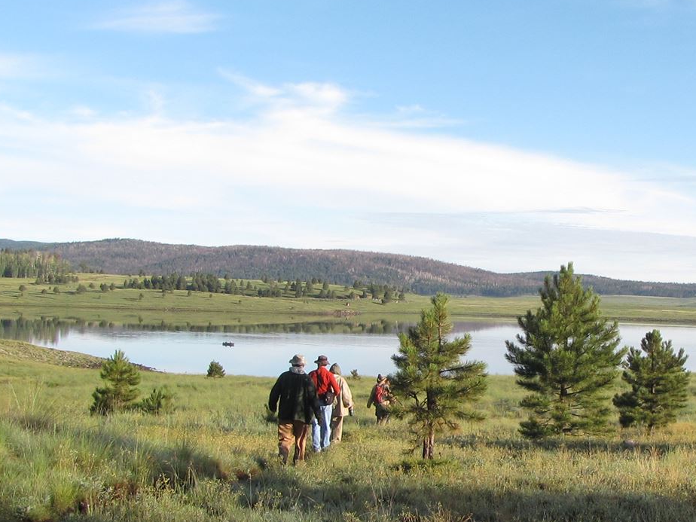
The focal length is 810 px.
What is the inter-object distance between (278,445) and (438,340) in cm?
477

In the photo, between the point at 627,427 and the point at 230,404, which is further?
the point at 230,404

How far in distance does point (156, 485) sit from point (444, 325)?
32.1ft

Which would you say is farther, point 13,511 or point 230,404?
point 230,404

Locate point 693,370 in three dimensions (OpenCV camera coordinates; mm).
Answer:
(33534, 10718, 74114)

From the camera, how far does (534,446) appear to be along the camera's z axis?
19554 mm

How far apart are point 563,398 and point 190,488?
59.3 ft

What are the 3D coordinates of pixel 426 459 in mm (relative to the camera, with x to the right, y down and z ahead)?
(1330, 3360, 13420)

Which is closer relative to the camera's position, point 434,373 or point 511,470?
point 511,470

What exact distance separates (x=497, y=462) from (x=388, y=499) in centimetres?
536

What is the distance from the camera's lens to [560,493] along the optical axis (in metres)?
9.72

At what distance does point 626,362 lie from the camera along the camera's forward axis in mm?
27115

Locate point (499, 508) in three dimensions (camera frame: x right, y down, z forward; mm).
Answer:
(1647, 2720, 8525)

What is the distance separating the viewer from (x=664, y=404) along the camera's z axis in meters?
24.9

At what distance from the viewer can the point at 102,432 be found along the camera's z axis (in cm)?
1237

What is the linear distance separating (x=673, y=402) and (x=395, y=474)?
1688cm

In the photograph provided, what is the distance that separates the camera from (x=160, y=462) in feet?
35.1

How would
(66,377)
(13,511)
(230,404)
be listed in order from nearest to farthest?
1. (13,511)
2. (230,404)
3. (66,377)

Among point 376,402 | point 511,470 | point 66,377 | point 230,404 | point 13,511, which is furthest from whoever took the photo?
point 66,377

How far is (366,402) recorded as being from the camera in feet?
122

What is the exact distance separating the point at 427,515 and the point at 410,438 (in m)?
12.0

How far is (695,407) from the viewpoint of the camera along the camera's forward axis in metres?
36.2

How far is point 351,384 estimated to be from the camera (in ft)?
157
